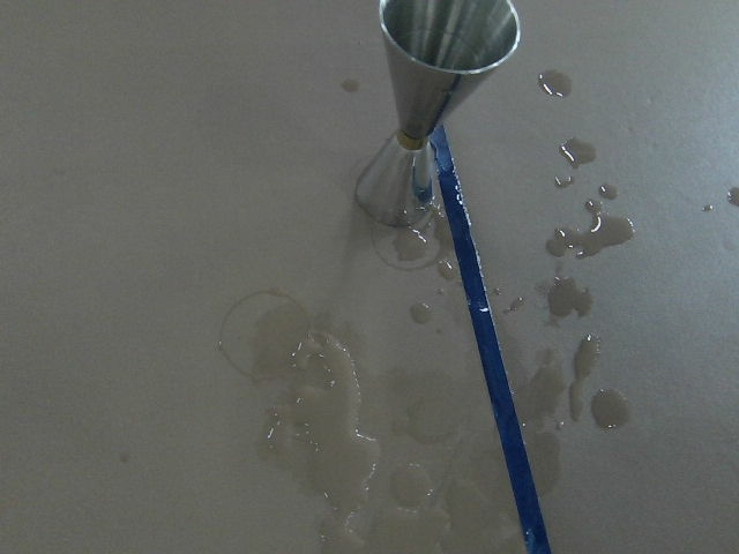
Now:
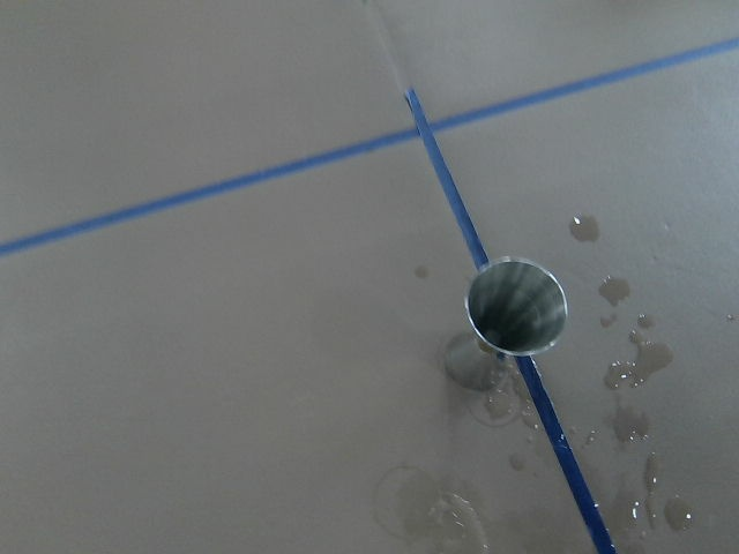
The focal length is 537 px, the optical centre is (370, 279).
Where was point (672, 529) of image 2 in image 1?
[597, 425]
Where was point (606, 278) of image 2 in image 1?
[570, 138]
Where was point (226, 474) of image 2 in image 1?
[35, 258]
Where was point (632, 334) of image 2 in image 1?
[589, 201]
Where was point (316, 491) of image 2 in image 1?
[151, 299]
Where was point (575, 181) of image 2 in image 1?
[554, 34]
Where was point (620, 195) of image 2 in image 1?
[602, 59]
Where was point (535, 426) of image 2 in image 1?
[451, 278]
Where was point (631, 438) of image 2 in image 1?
[566, 313]
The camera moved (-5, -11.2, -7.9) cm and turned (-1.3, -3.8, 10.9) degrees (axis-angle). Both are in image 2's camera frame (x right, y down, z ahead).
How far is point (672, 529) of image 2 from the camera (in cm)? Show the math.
Same point in image 1: (597, 425)
Lens distortion: small
Corrected for the turn = (597, 425) rotated by (1.3, 3.8, -10.9) degrees = (662, 366)
Shift in y = 366 - 529 = -163 px
Pixels from centre = 366 - 279 = 87 px
Depth = (focal length * move down - pixels from centre * move ahead) / shift = (537 * (-11.2) - 87 * (-7.9)) / (-163) = (-6014.4 - (-687.3)) / (-163) = -5327.1 / (-163) = 32.7 cm
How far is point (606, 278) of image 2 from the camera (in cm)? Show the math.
Same point in image 1: (570, 138)
Lens distortion: small
Corrected for the turn = (570, 138) rotated by (1.3, 3.8, -10.9) degrees = (580, 81)
Shift in y = 81 - 278 = -197 px
Pixels from centre = 81 - 279 = -198 px
Depth = (focal length * move down - pixels from centre * move ahead) / shift = (537 * (-11.2) - (-198) * (-7.9)) / (-197) = (-6014.4 - 1564.2) / (-197) = -7578.6 / (-197) = 38.5 cm
